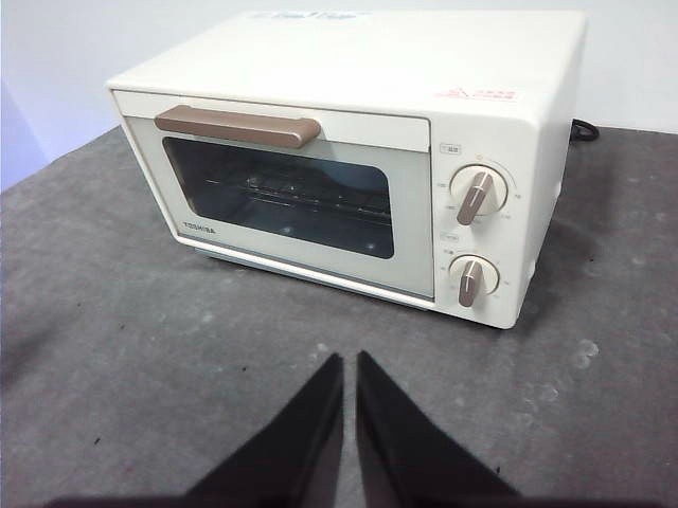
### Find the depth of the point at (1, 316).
50.4 centimeters.

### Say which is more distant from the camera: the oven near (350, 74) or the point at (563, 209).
The point at (563, 209).

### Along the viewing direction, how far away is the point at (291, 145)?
31.9 centimeters.

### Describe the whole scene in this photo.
A white Toshiba toaster oven with a brown handle and two brown-and-white knobs sits on a dark grey surface. Its door is closed, and a wire rack is visible through the dark window. Dark, blurry gripper fingers show at the bottom edge of the view.

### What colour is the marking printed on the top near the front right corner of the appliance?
Red or pink

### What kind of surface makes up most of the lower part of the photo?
It is a flat, dark grey surface with scattered specks and smudges.

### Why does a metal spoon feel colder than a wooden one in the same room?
Metal conducts heat away from your hand faster than wood does.

